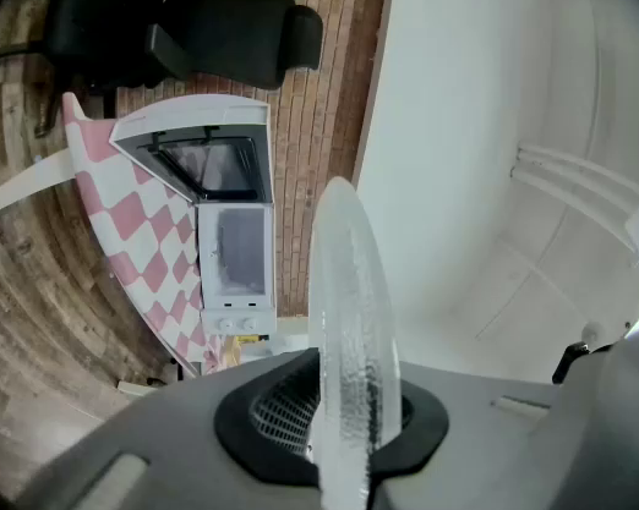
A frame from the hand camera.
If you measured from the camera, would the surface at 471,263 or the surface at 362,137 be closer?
surface at 362,137

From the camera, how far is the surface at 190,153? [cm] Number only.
26.9

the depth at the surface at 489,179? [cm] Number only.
106.6

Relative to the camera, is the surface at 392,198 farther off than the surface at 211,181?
yes

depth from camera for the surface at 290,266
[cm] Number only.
137.3

